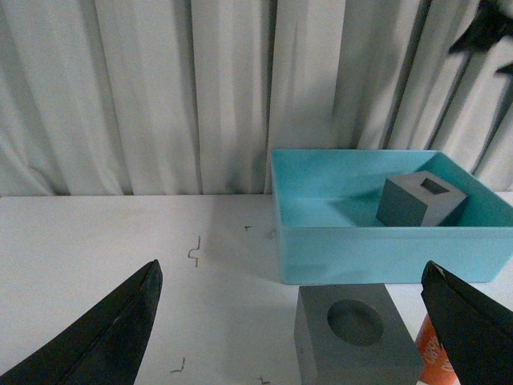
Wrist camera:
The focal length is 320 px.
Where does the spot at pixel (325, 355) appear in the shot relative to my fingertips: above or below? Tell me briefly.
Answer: In the shot, the spot at pixel (325, 355) is below the fingertips.
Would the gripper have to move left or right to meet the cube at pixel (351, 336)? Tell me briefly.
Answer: Easy: right.
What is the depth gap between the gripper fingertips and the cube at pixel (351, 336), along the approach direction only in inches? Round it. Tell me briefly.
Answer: 4 inches forward.
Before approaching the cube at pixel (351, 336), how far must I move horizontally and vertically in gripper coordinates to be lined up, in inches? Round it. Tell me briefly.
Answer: Shift 3 inches right and 7 inches down.
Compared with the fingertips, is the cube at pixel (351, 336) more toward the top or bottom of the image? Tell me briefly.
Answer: The cube at pixel (351, 336) is closer to the bottom edge than the fingertips.
